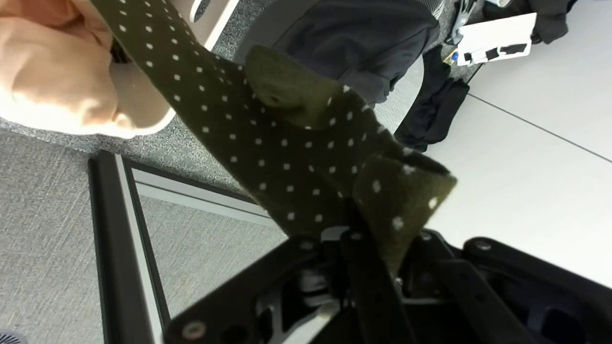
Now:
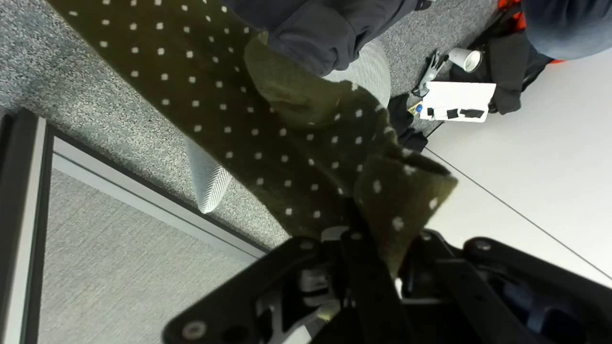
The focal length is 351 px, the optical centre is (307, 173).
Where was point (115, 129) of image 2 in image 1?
[176, 149]
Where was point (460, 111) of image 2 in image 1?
[500, 49]
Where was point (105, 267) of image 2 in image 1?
[194, 264]
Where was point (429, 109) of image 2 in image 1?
[466, 54]
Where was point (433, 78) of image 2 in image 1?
[465, 22]
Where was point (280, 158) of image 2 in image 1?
moved
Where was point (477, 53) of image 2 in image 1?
out of view
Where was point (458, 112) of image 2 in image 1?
[498, 51]
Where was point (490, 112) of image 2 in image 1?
[534, 43]
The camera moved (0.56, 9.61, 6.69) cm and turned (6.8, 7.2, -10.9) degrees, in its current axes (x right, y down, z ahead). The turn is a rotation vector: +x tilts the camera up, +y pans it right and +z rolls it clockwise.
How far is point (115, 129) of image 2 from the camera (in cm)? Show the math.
In image 1: (176, 149)
Lens distortion: small
With the camera's turn undone = (176, 149) rotated by (-6.8, -7.2, 10.9) degrees = (128, 160)
Disparity in y = 160 - 129 = 31 px
Pixels from centre = 160 - 173 = -13 px
Depth = (focal length * move down - pixels from centre * move ahead) / disparity = (351 * 9.61 - (-13) * 6.69) / 31 = (3373.11 - (-86.97)) / 31 = 3460.08 / 31 = 111.6 cm
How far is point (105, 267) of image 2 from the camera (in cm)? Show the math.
In image 1: (194, 264)
Lens distortion: small
With the camera's turn undone = (194, 264) rotated by (-6.8, -7.2, 10.9) degrees = (117, 286)
Disparity in y = 286 - 267 = 19 px
Pixels from centre = 286 - 173 = 113 px
Depth = (focal length * move down - pixels from centre * move ahead) / disparity = (351 * 9.61 - 113 * 6.69) / 19 = (3373.11 - 755.97) / 19 = 2617.14 / 19 = 137.7 cm
